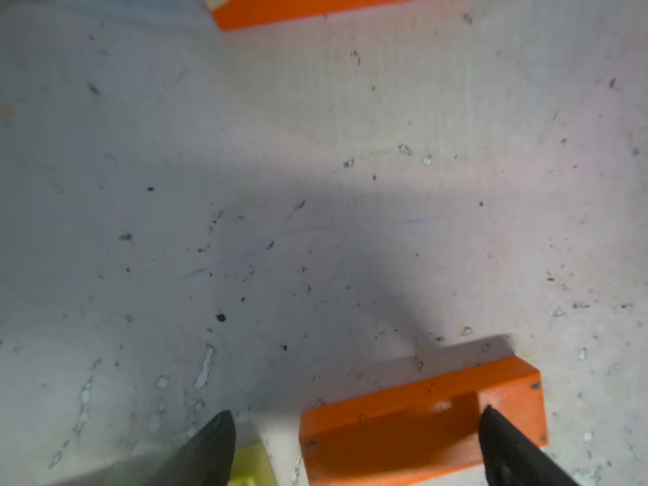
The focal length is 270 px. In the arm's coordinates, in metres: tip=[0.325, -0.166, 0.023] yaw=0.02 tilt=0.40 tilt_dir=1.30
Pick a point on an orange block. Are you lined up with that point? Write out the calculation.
Orange block: pixel (398, 436)
Spot straight below the gripper: (356, 414)
Offset right in the picture ≈ 0.015 m
Offset up in the picture ≈ -0.006 m
Picture right, in the arm's axes = (cos(yaw), sin(yaw)) = (cos(0.02), sin(0.02)) = (1.000, 0.020)
Picture up, in the arm's axes = (-sin(yaw), cos(yaw)) = (-0.020, 1.000)
Move = offset right * picture right + offset up * picture up = 0.015 * (1.000, 0.020) + (-0.006) * (-0.020, 1.000) = (0.015, -0.006) m
Target = tip + move = (0.325, -0.166) + (0.015, -0.006) = (0.340, -0.172) m
Length of the move = sqrt(0.015^2 + (-0.006)^2) = 0.016 m
Lined up (within 0.02 m)? 0.016 < 0.02, so yes
